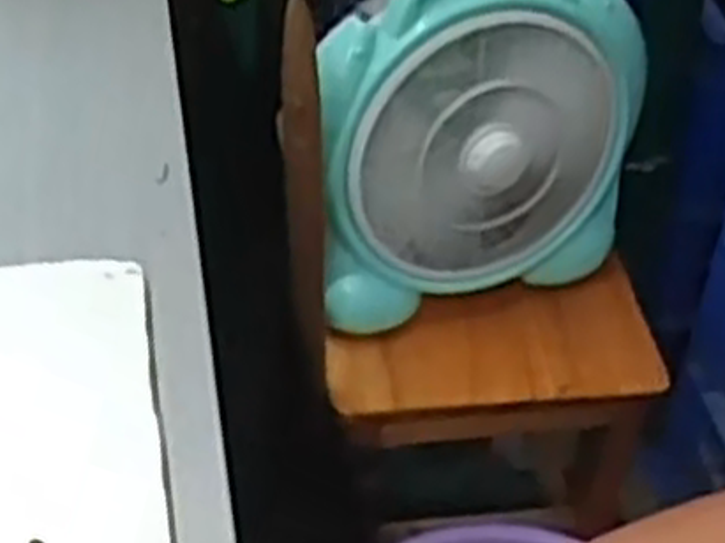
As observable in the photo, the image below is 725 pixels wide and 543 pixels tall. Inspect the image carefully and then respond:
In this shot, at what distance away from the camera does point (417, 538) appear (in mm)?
947

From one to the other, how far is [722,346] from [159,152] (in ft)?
2.244

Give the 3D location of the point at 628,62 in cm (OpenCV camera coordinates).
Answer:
(16.7, -13.1, 83.9)

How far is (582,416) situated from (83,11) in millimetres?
456

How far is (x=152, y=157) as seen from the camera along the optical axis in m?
0.527

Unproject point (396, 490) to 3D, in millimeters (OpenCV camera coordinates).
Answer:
(30, 195, 1175)

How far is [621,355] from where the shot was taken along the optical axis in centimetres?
88.4

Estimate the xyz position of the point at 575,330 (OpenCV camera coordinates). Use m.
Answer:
(0.143, 0.040, 0.894)

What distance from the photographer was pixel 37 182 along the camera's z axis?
0.524 meters

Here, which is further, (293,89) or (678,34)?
(678,34)

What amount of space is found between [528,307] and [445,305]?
0.060 meters

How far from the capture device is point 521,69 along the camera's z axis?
2.655 ft

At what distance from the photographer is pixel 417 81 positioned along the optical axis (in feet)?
2.730

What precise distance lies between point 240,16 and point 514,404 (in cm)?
30.5

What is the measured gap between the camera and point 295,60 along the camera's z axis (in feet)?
2.162

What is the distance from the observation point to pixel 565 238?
2.943ft

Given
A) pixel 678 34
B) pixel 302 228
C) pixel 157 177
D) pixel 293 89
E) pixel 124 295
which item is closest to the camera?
pixel 124 295

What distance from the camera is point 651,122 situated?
3.432 feet

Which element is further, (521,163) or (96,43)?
(521,163)

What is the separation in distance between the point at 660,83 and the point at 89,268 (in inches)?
25.72

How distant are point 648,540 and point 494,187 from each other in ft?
1.533

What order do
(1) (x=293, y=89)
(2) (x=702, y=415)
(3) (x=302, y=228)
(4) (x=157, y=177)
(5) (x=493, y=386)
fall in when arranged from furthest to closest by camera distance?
(2) (x=702, y=415)
(5) (x=493, y=386)
(3) (x=302, y=228)
(1) (x=293, y=89)
(4) (x=157, y=177)

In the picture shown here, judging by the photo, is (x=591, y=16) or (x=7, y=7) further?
(x=591, y=16)
